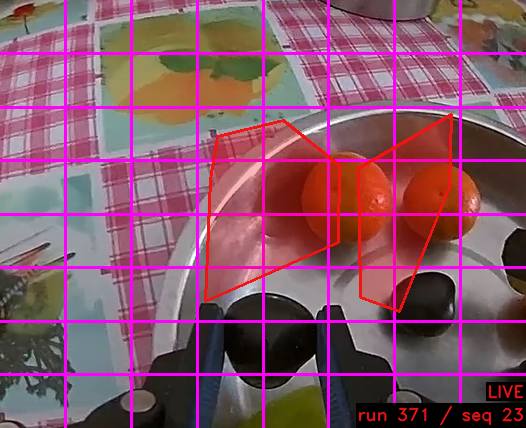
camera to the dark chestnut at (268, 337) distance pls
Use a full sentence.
The camera's distance to the dark chestnut at (268, 337) comes out to 11.7cm.
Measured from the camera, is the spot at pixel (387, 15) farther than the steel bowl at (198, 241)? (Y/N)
Y
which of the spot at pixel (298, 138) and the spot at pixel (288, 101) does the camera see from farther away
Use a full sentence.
Of the pair the spot at pixel (298, 138) and the spot at pixel (288, 101), the one farther out is the spot at pixel (288, 101).
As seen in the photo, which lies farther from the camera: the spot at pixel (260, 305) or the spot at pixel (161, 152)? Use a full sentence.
Checking the spot at pixel (260, 305) against the spot at pixel (161, 152), the farther from the camera turns out to be the spot at pixel (161, 152).
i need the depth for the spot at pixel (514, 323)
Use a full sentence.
The spot at pixel (514, 323) lies at roughly 18.9cm from the camera.
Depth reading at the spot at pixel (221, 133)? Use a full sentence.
The distance from the camera to the spot at pixel (221, 133) is 23.4cm.
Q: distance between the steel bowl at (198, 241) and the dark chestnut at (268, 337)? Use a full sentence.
distance from the steel bowl at (198, 241) to the dark chestnut at (268, 337) is roughly 6.1cm
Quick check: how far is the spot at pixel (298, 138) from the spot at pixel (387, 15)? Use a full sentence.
The distance from the spot at pixel (298, 138) to the spot at pixel (387, 15) is 17.1cm.
